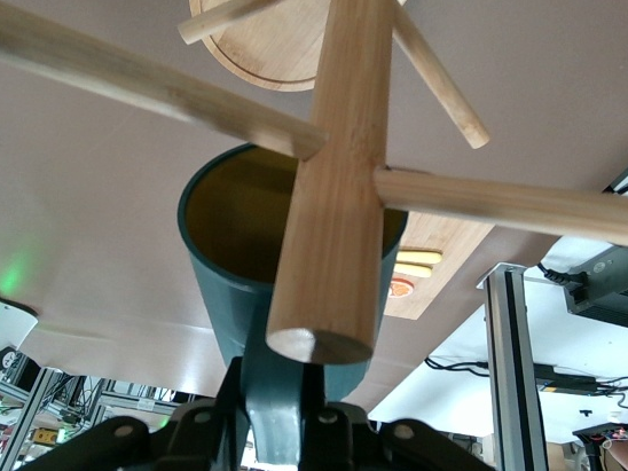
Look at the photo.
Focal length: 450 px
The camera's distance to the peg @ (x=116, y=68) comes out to 3.2 inches.
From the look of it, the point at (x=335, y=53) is 5.3 inches from the camera.
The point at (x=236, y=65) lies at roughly 14.7 inches from the camera.
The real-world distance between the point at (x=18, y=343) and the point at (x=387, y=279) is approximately 47.1 inches.
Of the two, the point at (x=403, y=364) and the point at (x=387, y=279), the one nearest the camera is the point at (x=387, y=279).
